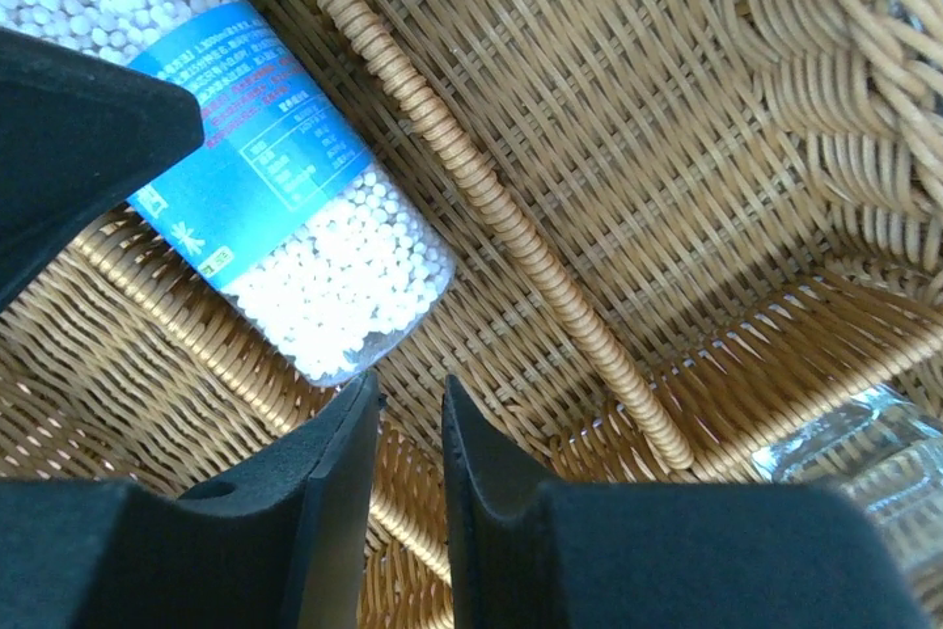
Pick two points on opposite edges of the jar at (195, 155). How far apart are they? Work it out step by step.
Real size: about 5.3 cm
Edges: (136, 208), (299, 65)
Size in pixels = sqrt((299 - 136)^2 + (208 - 65)^2) = 217 px
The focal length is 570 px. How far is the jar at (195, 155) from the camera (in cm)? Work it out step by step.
Distance = focal length * real size / size in pixels = 570 * 5.3 / 217 = 13.9 cm
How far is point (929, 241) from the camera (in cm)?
15.7
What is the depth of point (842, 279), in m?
0.188
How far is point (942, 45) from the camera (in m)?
0.126
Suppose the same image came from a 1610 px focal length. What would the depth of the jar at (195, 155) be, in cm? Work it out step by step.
Distance = focal length * real size / size in pixels = 1610 * 5.3 / 217 = 39.3 cm
